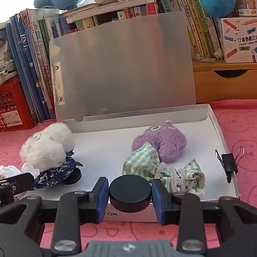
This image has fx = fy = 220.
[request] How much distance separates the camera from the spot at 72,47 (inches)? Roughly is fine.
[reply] 18
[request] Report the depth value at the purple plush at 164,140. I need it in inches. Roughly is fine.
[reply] 12
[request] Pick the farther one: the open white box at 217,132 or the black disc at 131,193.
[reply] open white box
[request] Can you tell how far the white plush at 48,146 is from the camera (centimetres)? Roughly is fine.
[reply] 28
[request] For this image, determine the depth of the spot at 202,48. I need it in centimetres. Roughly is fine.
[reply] 46
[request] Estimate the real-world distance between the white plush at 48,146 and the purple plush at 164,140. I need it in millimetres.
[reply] 165
